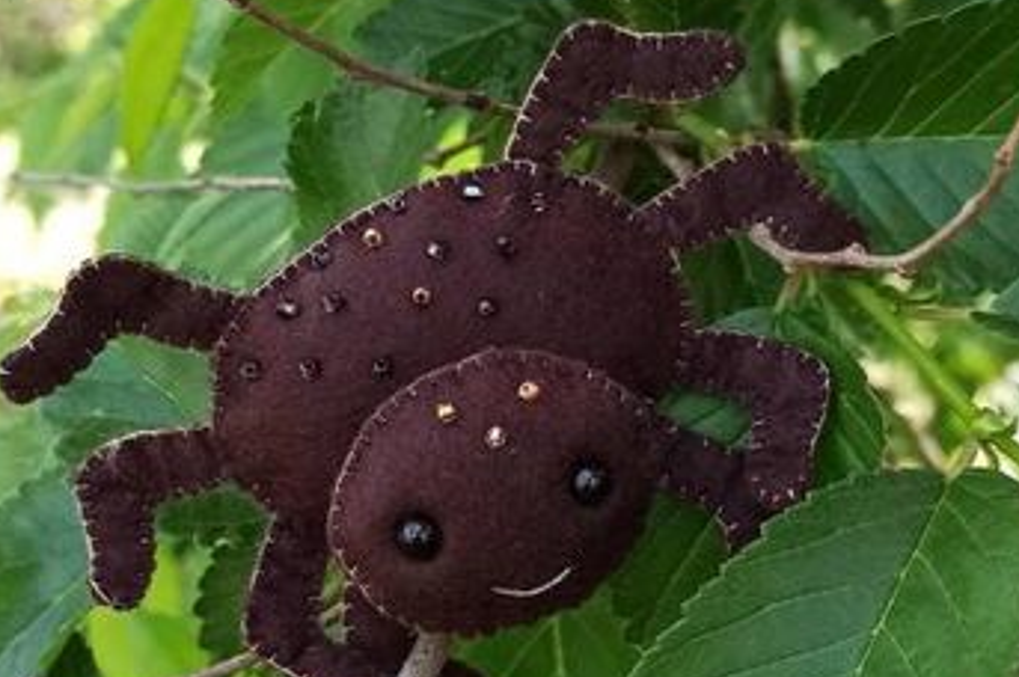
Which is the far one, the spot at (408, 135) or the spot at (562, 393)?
The spot at (408, 135).

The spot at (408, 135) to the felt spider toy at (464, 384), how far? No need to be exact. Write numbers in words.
Sixty-two millimetres.

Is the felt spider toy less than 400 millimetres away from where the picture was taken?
Yes.

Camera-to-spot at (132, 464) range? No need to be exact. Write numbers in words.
Three hundred forty-six millimetres.

